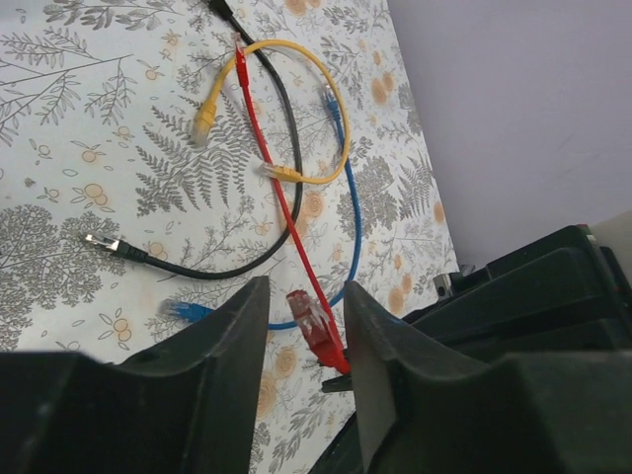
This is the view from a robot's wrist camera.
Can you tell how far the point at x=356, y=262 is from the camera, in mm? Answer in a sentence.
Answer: The point at x=356, y=262 appears at a camera distance of 477 millimeters.
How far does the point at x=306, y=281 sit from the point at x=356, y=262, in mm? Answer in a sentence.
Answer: The estimated distance from the point at x=306, y=281 to the point at x=356, y=262 is 89 millimeters.
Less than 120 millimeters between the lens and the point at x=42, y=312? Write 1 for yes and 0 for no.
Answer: 0
